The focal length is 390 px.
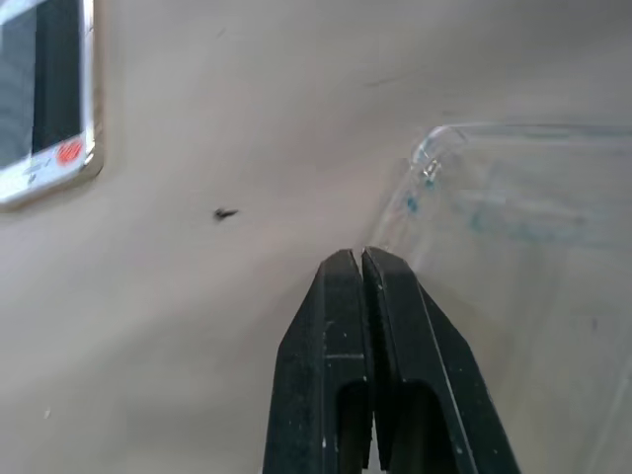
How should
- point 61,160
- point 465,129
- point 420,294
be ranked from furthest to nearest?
point 61,160 → point 465,129 → point 420,294

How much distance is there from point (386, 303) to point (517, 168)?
0.182 ft

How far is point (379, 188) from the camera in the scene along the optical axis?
10.6 centimetres

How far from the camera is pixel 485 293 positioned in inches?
3.68

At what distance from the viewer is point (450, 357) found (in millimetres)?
63

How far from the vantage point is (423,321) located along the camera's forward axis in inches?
2.65

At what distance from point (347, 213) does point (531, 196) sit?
0.153 ft

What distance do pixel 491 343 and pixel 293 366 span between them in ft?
0.171

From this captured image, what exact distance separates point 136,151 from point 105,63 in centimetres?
4.7

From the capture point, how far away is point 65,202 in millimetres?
144

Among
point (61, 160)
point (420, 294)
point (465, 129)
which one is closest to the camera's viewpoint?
point (420, 294)

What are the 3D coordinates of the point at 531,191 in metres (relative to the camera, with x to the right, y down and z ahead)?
(0.054, -0.012, 0.096)

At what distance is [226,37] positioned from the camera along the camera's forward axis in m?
0.136

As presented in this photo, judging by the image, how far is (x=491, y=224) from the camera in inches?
3.83

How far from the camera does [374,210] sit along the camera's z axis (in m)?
0.105

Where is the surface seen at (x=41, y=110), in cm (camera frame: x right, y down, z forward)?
(-11.0, -5.2, 15.4)

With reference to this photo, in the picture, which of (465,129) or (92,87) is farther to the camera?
(92,87)

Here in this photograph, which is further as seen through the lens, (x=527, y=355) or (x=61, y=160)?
(x=61, y=160)

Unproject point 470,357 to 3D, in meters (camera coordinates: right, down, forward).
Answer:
(0.026, 0.020, 0.064)

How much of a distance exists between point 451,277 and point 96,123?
0.449ft

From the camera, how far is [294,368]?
2.44 inches

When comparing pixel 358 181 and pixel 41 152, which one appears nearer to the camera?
pixel 358 181
